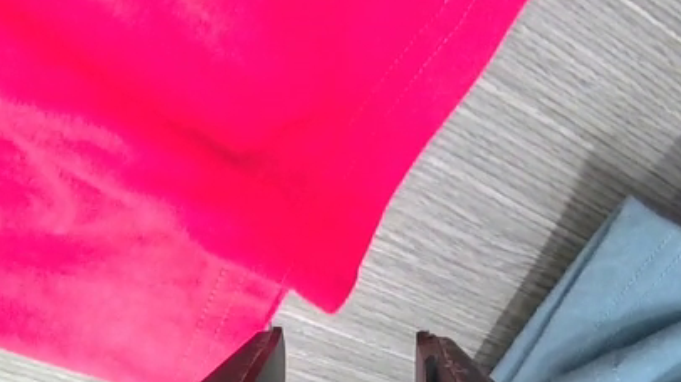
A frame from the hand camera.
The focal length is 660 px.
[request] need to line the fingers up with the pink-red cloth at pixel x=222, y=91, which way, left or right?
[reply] left
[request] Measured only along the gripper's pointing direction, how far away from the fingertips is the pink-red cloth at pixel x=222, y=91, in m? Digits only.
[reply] 0.067
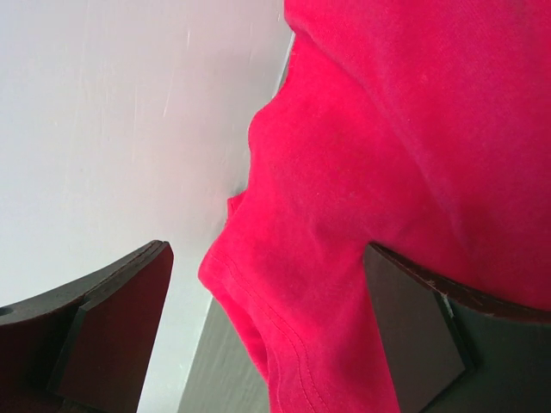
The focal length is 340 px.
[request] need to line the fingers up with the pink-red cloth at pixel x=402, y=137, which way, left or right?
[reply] right
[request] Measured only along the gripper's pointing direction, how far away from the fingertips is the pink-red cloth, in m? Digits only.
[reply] 0.011
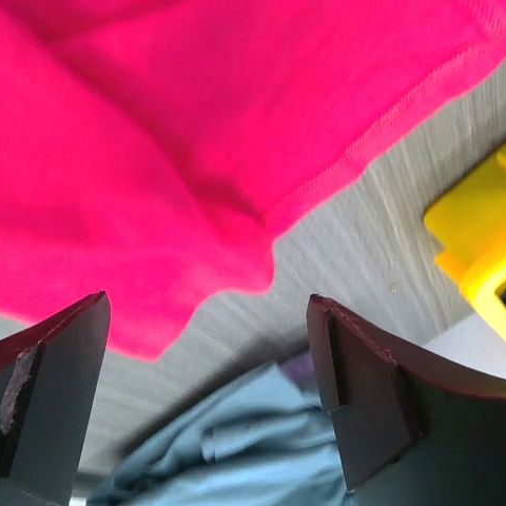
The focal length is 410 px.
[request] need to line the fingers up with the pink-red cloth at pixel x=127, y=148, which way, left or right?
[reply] left
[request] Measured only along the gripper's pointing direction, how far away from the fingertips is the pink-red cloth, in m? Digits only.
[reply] 0.045
